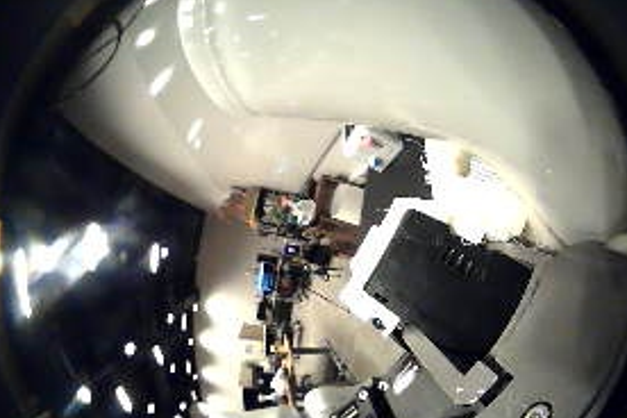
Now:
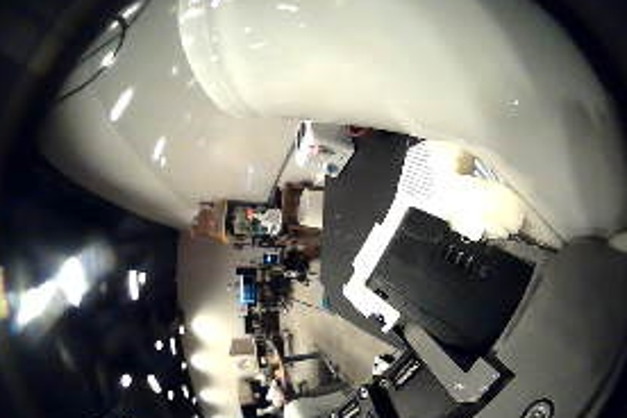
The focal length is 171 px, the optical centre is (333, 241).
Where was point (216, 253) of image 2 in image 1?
[244, 237]
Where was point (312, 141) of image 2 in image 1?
[362, 132]
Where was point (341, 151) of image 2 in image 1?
[388, 144]
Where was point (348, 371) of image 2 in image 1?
[356, 370]
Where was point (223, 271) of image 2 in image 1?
[245, 256]
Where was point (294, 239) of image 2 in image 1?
[322, 232]
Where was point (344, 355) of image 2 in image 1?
[354, 353]
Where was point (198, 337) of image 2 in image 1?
[211, 317]
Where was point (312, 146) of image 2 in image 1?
[362, 137]
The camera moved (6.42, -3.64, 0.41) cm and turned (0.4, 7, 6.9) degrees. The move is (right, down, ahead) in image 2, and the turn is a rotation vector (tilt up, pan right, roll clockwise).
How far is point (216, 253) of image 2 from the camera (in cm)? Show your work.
Match in image 1: (244, 237)
Lens distortion: too large to triangulate
Depth by eye ≈ 518.5 cm
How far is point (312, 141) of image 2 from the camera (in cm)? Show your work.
Match in image 1: (362, 132)
Lens distortion: too large to triangulate
Depth by eye ≈ 54.0 cm
